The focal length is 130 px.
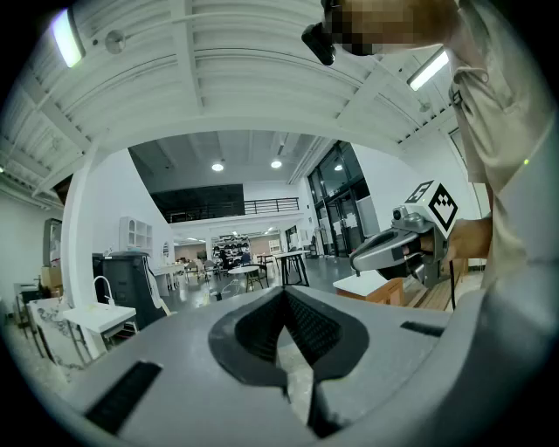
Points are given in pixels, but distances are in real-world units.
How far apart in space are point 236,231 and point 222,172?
3538 millimetres

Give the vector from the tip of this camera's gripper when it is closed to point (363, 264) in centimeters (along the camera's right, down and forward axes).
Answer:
(12.0, 1.4, 6.7)

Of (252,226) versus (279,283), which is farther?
(252,226)

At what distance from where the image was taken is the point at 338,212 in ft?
17.007

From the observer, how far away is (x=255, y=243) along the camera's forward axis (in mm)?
7784

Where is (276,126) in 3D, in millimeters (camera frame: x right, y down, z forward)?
(-50, -1193, 1440)

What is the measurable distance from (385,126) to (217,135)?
631.4cm

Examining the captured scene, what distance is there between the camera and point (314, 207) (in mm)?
6914

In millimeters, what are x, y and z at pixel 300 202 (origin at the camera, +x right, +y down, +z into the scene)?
(1192, -1106, 7893)

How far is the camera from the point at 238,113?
1.201 meters

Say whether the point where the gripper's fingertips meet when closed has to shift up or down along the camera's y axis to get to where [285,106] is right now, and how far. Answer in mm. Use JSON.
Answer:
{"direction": "up", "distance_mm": 1517}

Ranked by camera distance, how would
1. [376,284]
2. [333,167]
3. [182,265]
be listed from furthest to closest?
[333,167] → [182,265] → [376,284]

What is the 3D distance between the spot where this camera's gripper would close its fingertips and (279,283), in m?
3.502

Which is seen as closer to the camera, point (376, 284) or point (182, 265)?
point (376, 284)

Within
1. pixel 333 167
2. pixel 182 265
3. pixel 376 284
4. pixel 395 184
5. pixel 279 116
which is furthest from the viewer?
pixel 333 167

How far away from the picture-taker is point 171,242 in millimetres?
4157

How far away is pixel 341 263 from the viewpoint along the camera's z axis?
4305 mm

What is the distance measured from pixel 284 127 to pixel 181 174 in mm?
7547

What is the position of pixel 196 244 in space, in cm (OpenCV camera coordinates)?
(-555.9, 159.1, 784.9)

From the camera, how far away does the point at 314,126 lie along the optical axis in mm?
1496

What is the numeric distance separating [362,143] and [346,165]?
3034 millimetres

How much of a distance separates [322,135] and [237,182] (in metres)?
6.416

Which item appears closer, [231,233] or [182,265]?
[182,265]

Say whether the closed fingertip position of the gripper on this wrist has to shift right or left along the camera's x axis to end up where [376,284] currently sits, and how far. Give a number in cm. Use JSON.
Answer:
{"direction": "right", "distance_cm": 84.0}

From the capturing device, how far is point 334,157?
16.762 feet

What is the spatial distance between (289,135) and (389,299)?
581.3 cm

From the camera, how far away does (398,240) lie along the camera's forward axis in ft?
0.513
